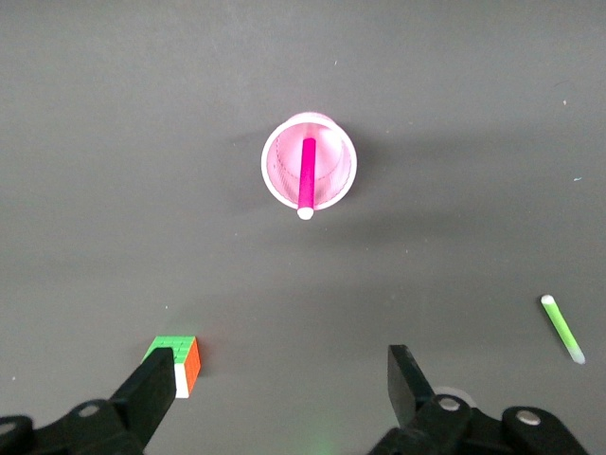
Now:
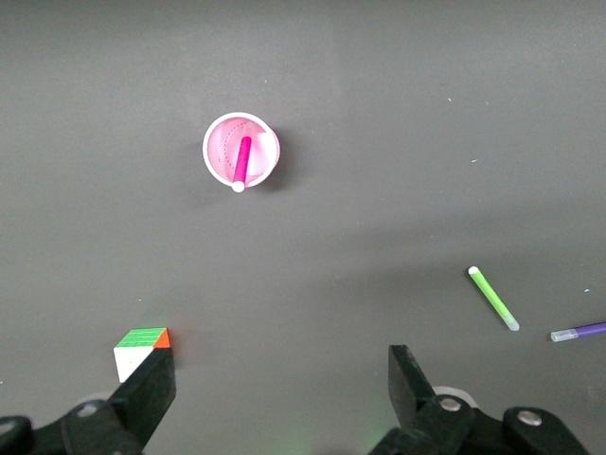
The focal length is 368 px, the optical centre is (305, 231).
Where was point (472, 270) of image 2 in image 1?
[545, 299]
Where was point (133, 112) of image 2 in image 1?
[162, 90]
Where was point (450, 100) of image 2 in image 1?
[565, 102]
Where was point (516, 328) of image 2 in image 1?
[581, 361]
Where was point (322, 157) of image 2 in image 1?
[395, 163]
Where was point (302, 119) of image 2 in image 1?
[376, 115]
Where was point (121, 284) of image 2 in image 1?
[145, 290]
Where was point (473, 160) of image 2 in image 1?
[576, 178]
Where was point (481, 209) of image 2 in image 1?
[572, 234]
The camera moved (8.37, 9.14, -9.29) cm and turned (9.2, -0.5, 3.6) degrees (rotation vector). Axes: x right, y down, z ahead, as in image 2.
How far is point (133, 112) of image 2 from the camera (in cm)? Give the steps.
Match in image 1: (162, 90)
Lens distortion: small
Corrected for the turn = (162, 90) rotated by (-9.2, 0.5, -3.6) degrees = (166, 163)
Disparity in y = 163 − 112 = 51 px
Pixels from centre = 163 − 231 = -68 px
Depth = (focal length × move down − pixels from centre × move ahead) / disparity = (368 × 9.14 − (-68) × (-9.29)) / 51 = (3363.52 − 631.72) / 51 = 2731.8 / 51 = 53.6 cm
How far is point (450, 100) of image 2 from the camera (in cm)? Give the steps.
Match in image 1: (565, 102)
Lens distortion: small
Corrected for the turn = (565, 102) rotated by (-9.2, 0.5, -3.6) degrees = (552, 149)
Disparity in x = 552 − 450 = 102 px
Pixels from centre = 552 − 305 = 247 px
Depth = (focal length × move right − pixels from centre × move ahead) / disparity = (368 × 8.37 − 247 × (-9.29)) / 102 = (3080.16 − (-2294.63)) / 102 = 5374.79 / 102 = 52.7 cm
